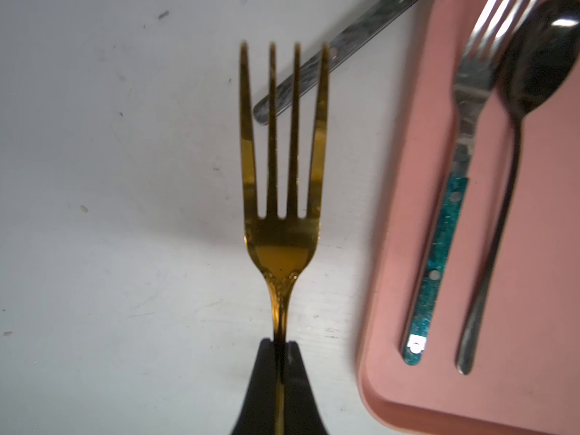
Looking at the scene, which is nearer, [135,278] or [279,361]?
[279,361]

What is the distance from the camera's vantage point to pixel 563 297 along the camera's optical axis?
0.166m

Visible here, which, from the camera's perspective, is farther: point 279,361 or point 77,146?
point 77,146

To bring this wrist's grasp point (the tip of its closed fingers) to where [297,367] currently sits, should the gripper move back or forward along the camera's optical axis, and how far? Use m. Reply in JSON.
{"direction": "back", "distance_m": 0.017}

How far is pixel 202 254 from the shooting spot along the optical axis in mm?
162

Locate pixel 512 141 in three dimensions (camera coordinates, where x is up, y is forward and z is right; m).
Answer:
(0.044, 0.155, 0.137)

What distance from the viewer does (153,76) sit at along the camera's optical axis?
5.90 inches

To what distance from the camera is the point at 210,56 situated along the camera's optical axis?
0.490 feet

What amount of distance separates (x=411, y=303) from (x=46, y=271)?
0.247 metres

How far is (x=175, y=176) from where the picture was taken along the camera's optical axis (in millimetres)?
156

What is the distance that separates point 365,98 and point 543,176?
0.120 metres

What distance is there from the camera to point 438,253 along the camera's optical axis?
0.153m

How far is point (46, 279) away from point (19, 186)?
61 millimetres

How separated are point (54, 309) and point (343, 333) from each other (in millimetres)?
199

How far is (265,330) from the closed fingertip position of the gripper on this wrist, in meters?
0.076

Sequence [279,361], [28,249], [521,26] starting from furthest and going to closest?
[28,249] > [521,26] > [279,361]

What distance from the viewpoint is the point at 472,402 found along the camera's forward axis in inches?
6.79

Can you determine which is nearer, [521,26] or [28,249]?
[521,26]

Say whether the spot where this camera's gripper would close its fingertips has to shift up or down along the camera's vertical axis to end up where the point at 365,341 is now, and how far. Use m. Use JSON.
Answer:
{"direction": "down", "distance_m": 0.027}

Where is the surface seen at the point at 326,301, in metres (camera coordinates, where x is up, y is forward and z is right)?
(-0.053, 0.166, 0.024)

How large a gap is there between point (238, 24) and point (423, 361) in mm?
237

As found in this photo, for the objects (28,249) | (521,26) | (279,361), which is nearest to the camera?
(279,361)

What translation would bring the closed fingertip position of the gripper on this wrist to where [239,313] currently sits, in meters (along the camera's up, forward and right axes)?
(-0.013, 0.070, -0.031)

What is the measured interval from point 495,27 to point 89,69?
245mm

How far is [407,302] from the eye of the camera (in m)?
0.165

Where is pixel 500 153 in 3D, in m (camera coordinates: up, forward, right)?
(0.037, 0.156, 0.131)

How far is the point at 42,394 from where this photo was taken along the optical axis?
17.0 centimetres
